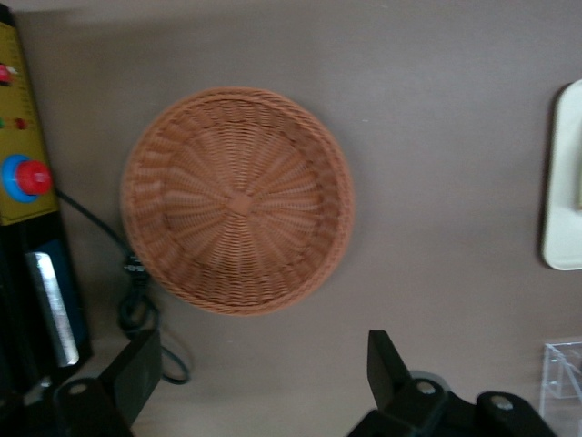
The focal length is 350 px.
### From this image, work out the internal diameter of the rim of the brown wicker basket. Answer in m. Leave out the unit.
0.274

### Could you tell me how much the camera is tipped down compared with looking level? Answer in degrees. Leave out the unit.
78

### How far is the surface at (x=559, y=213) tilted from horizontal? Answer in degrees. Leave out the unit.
1

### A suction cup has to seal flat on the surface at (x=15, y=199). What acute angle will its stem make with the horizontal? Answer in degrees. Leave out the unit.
0

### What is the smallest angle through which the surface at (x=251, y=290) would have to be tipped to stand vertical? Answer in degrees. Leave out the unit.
39

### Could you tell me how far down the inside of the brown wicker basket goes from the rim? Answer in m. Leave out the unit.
0.042

